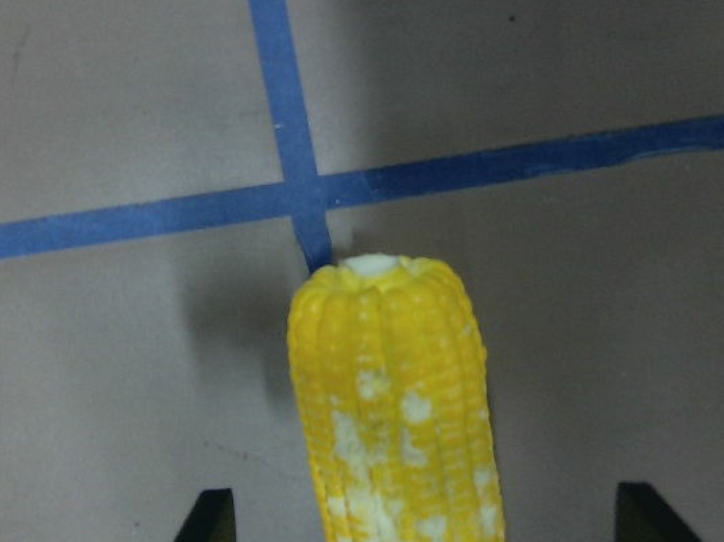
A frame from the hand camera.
how much sideways and how much vertical for the gripper to target the corn seen at 387,352
a: 9 mm left / 43 mm up
b: 9 mm left / 43 mm down
a
